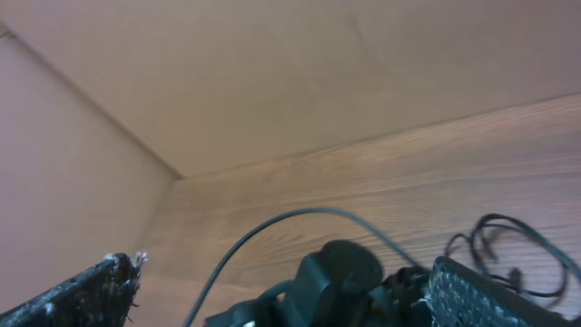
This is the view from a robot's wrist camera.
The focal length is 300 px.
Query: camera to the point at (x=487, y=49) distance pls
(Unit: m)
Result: about 0.507 m
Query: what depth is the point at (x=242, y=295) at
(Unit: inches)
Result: about 25.5 in
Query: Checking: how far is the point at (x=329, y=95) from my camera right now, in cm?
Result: about 66.9 cm
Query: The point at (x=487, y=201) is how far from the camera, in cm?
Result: about 49.4 cm
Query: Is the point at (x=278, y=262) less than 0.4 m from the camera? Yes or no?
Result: no
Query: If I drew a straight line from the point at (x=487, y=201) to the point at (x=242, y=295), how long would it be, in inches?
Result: about 20.4 in
